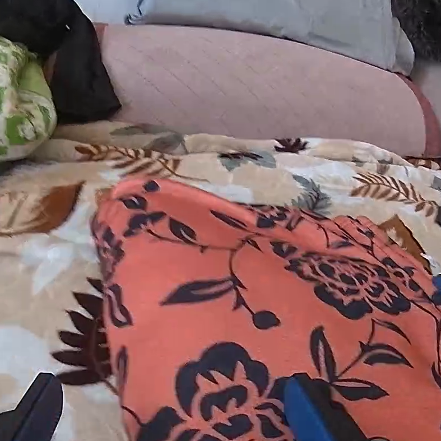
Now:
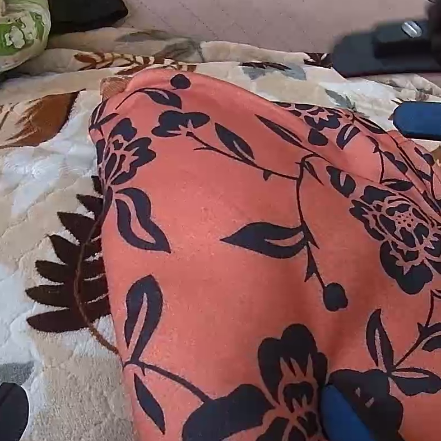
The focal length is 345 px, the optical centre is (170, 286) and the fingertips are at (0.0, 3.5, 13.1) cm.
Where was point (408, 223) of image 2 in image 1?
[348, 270]
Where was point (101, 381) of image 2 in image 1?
[116, 420]
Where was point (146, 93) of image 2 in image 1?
[122, 201]
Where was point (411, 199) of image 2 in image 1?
[352, 259]
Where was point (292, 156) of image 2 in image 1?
[235, 236]
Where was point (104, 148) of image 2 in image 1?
[99, 250]
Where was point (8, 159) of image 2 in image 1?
[27, 245]
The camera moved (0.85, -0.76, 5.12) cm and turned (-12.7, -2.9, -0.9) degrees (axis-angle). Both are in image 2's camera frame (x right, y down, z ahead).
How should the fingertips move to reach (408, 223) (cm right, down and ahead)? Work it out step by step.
Same point in image 1: (348, 270)
Lens distortion: too large to triangulate
Estimated depth ≈ 14.2 cm
Right of the camera ≈ 12.1 cm
Down from the camera ≈ -3.2 cm
Offset = (right, down, depth) − fingertips = (12.1, -3.2, 14.2) − (0.0, 3.5, 13.1) = (12.1, -6.7, 1.1) cm
Between the fingers? no
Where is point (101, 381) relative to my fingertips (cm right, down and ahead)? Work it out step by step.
Same point in image 1: (116, 420)
Lens distortion: too large to triangulate
Estimated depth ≈ 14.2 cm
Right of the camera ≈ -3.0 cm
Down from the camera ≈ 4.1 cm
Offset = (right, down, depth) − fingertips = (-3.0, 4.1, 14.2) − (0.0, 3.5, 13.1) = (-3.0, 0.6, 1.1) cm
Between the fingers? maybe
